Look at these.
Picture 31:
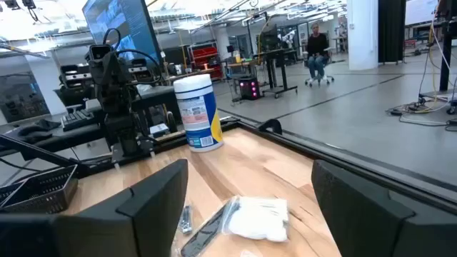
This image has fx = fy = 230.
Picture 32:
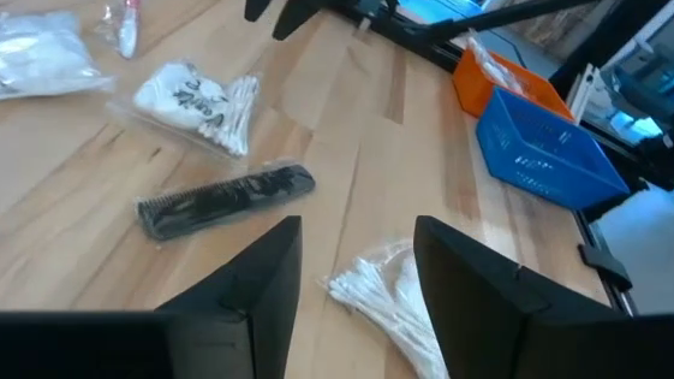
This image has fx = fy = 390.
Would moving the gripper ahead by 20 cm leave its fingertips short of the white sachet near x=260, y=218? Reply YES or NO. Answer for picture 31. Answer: NO
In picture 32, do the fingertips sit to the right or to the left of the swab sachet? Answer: left
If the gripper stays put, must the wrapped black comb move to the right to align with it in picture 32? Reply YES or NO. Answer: YES
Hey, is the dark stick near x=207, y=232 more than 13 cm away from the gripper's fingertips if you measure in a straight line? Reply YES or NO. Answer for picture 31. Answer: YES
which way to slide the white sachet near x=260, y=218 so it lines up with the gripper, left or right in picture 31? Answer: left
